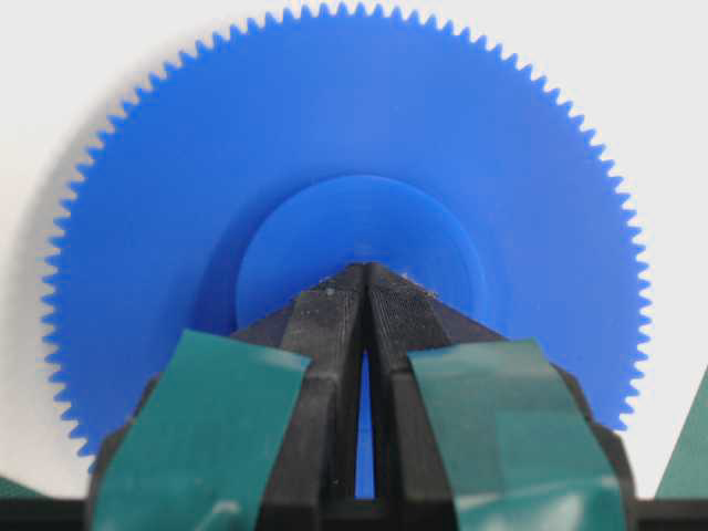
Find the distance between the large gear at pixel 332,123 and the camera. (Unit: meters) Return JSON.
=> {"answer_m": 0.164}
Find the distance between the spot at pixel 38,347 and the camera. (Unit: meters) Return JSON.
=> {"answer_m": 0.175}
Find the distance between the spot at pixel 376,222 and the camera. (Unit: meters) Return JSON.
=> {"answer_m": 0.163}
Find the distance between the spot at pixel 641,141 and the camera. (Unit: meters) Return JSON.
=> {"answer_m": 0.195}
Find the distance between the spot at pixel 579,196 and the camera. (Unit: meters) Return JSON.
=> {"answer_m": 0.171}
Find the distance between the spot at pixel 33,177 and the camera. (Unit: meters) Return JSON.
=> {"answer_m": 0.178}
